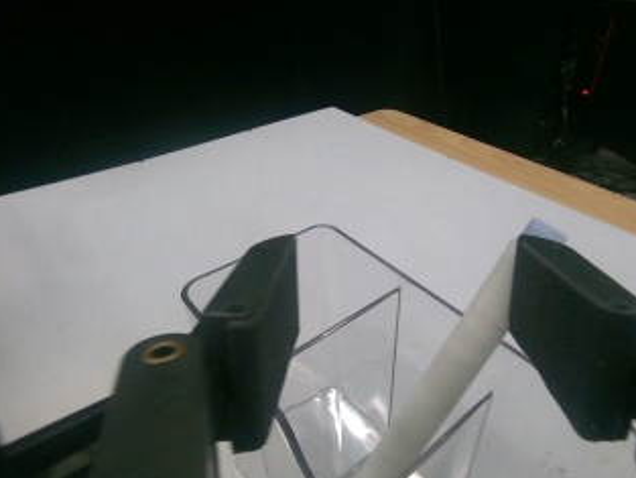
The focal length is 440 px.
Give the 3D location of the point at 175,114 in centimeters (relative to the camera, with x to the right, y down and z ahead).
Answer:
(-21.5, -18.9, 69.4)

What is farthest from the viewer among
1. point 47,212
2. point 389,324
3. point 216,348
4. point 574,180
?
point 574,180

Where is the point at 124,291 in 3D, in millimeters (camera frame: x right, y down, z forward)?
(-129, 36, 309)

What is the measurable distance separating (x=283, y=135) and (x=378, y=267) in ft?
1.32

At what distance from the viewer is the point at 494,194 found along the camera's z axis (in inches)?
15.54

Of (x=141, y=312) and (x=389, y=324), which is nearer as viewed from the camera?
(x=389, y=324)

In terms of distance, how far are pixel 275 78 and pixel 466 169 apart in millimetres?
505

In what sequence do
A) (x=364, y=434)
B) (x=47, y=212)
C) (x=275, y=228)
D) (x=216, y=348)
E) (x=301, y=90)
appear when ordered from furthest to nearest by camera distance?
(x=301, y=90)
(x=47, y=212)
(x=275, y=228)
(x=364, y=434)
(x=216, y=348)

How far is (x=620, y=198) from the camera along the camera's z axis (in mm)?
410

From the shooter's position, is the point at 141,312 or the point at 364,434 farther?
the point at 141,312

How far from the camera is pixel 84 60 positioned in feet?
1.94

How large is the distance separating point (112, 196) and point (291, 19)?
21.99 inches

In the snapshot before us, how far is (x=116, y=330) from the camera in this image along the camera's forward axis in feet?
0.91

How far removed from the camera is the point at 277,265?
0.09m

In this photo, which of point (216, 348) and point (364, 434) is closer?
point (216, 348)

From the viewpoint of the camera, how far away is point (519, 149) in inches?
62.95

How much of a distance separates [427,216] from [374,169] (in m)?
0.10

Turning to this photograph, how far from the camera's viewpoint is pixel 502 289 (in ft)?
0.32

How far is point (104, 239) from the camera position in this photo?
0.36m

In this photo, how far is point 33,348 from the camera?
26.9 centimetres

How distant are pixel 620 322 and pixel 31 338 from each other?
30.6 cm

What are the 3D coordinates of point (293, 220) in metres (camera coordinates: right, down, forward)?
(-0.019, -0.015, 0.375)

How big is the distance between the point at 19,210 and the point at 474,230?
0.39 m
